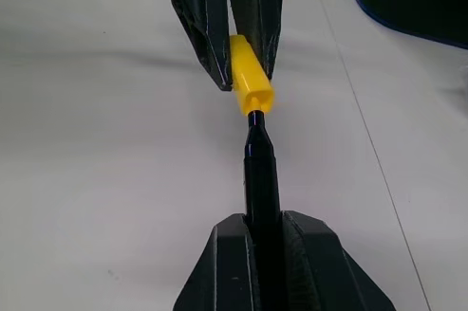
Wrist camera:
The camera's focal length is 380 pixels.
Estimate the cap's real width, not how big it looks in the image. Roughly is fine.
1 centimeter
Find the real distance, not the image one, between the thin black marker and the cap.
1: 3 centimeters 2: 4 centimeters
2
between the cap and the thin black marker which is further from camera
1: the cap 2: the thin black marker
1
